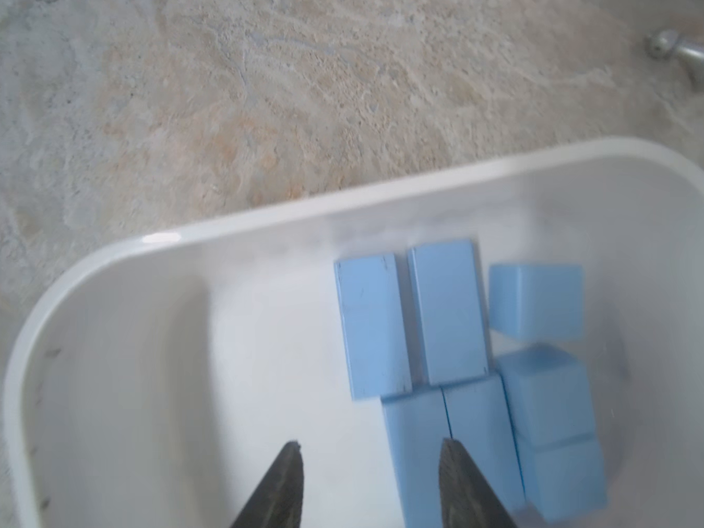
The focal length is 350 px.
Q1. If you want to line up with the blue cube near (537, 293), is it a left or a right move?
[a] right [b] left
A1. a

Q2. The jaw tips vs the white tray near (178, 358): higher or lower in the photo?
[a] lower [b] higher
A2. a

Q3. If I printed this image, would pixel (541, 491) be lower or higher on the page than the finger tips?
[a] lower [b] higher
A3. a

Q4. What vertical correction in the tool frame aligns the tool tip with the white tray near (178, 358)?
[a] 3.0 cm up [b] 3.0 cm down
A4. b

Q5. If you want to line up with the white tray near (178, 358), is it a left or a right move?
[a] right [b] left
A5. b

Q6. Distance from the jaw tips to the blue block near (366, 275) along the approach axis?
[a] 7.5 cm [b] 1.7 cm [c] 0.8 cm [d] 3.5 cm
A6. a

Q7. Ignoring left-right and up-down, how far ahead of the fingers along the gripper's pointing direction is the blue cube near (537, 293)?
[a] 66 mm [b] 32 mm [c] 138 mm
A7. a

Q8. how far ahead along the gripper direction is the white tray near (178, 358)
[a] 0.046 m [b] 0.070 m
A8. b

